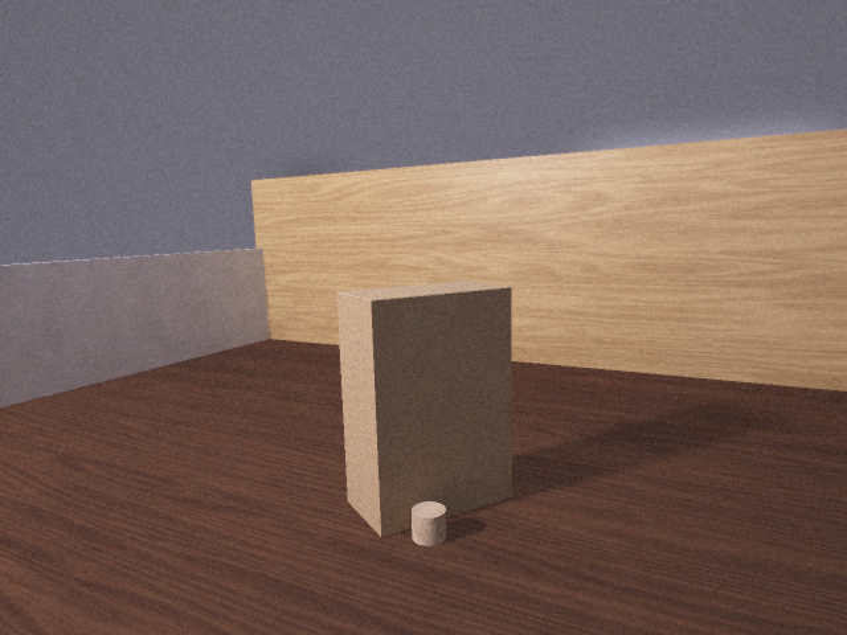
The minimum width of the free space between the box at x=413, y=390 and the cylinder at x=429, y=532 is 0.4 cm.
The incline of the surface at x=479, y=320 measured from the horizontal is 90°.
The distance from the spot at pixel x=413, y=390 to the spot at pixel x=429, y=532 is 10.7 cm.
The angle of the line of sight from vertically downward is 81°.
